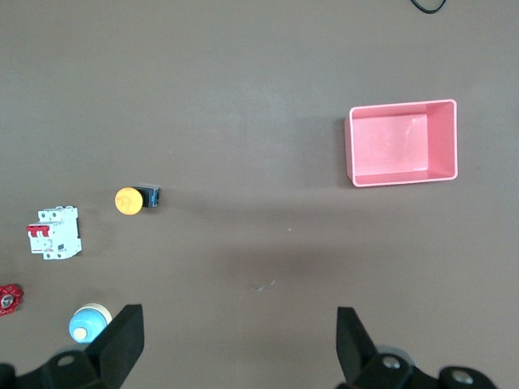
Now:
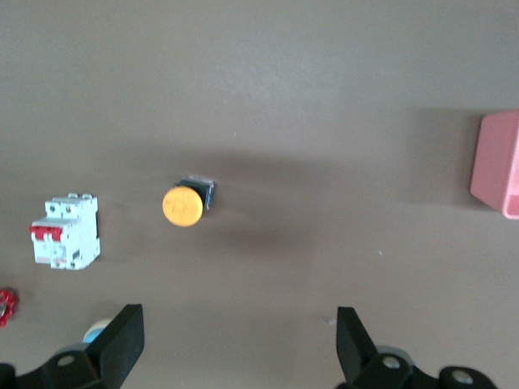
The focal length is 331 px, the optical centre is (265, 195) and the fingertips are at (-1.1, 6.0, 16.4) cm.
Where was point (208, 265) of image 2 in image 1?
[161, 250]
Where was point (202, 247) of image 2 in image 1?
[156, 237]
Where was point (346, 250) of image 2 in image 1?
[263, 229]
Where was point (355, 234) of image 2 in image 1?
[268, 216]
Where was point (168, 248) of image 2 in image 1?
[130, 240]
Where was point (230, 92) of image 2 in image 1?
[163, 122]
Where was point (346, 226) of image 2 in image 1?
[260, 211]
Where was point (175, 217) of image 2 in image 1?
[124, 208]
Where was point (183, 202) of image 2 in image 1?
[128, 197]
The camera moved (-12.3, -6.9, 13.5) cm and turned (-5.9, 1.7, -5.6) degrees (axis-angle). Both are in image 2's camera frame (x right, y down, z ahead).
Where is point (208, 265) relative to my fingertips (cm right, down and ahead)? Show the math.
Same point in image 1: (161, 250)
Lens distortion: small
With the camera's turn undone = (161, 250) rotated by (5.9, -1.7, 5.6) degrees = (148, 205)
Disparity in x = 148 - 208 = -60 px
Pixels from centre = 148 - 265 = -117 px
Depth = (focal length · move right - pixels from centre · move ahead) / disparity = (331 · (-12.3) - (-117) · 13.5) / (-60) = (-4071.3 - (-1579.5)) / (-60) = -2491.8 / (-60) = 41.5 cm
Right of the camera = (x - centre x) · depth / focal length = (208 - 265) · 41.5 / 331 = -7.1 cm
Down from the camera = (y - centre y) · depth / focal length = (265 - 195) · 41.5 / 331 = 8.8 cm
Offset = (right, down, depth) - fingertips = (-7.1, 8.8, 41.5) - (-1.1, 6.0, 16.4) = (-6.0, 2.8, 25.1) cm
Between the fingers? no
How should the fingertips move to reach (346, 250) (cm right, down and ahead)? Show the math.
Same point in image 1: (263, 229)
Lens distortion: small
With the camera's turn undone = (263, 229) rotated by (5.9, -1.7, 5.6) degrees = (252, 194)
Disparity in x = 252 - 346 = -94 px
Pixels from centre = 252 - 265 = -13 px
Depth = (focal length · move right - pixels from centre · move ahead) / disparity = (331 · (-12.3) - (-13) · 13.5) / (-94) = (-4071.3 - (-175.5)) / (-94) = -3895.8 / (-94) = 41.4 cm
Right of the camera ≈ 10.3 cm
Down from the camera ≈ 6.9 cm
Offset = (right, down, depth) - fingertips = (10.3, 6.9, 41.4) - (-1.1, 6.0, 16.4) = (11.4, 0.9, 25.0) cm
Between the fingers? no
